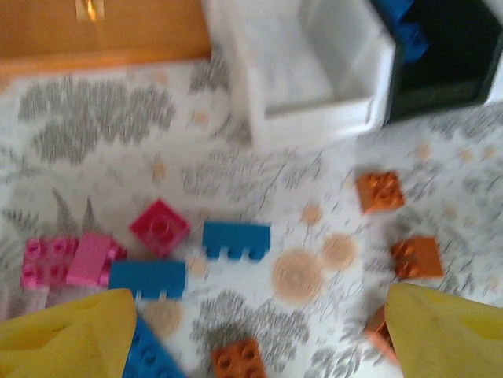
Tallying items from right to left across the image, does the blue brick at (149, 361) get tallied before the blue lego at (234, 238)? no
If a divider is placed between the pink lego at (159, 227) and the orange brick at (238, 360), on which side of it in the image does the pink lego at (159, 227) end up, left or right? left
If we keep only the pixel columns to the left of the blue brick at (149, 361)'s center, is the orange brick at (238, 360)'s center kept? no
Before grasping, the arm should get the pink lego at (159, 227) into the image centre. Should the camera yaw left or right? left
